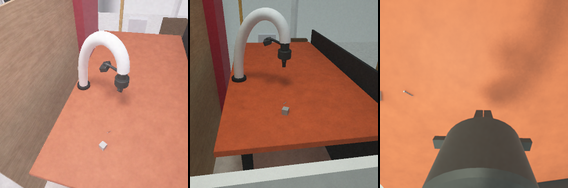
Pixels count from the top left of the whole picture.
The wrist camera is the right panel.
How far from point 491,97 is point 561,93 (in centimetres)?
19.3

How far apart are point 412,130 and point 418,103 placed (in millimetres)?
102

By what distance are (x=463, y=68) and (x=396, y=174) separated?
47.9 cm

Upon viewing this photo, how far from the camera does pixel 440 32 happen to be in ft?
0.720

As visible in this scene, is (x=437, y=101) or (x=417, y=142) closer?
(x=437, y=101)

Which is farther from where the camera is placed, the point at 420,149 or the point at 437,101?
the point at 420,149

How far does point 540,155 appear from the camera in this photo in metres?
0.335

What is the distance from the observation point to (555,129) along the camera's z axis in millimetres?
291

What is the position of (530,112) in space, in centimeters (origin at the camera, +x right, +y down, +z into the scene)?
(16.6, 5.3, 27.4)

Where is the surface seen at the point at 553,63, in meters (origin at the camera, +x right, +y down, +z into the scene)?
(0.195, -0.073, 0.222)

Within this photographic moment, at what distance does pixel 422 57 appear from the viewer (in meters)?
0.241

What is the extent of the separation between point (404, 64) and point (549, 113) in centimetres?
40.6

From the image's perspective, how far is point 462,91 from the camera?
265 millimetres

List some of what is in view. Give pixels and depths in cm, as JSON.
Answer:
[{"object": "bolt", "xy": [406, 92], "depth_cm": 27.3}]

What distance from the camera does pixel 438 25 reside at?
8.46 inches

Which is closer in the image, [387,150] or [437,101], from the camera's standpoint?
[437,101]

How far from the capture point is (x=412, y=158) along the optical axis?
37.0 cm

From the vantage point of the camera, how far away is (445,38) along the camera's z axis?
0.731 ft
